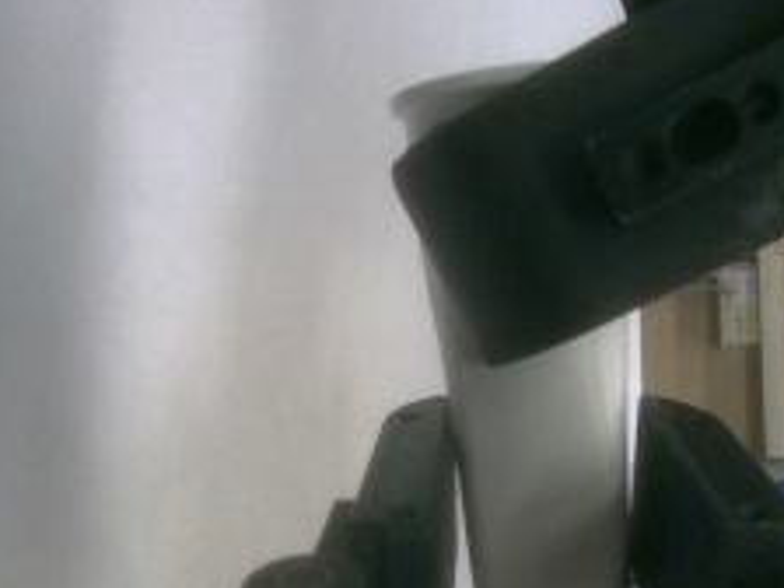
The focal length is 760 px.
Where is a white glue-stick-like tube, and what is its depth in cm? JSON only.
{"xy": [537, 411], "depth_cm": 8.1}
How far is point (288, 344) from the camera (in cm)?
16.6
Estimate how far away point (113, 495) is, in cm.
12.1
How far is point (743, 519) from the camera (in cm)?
6.8
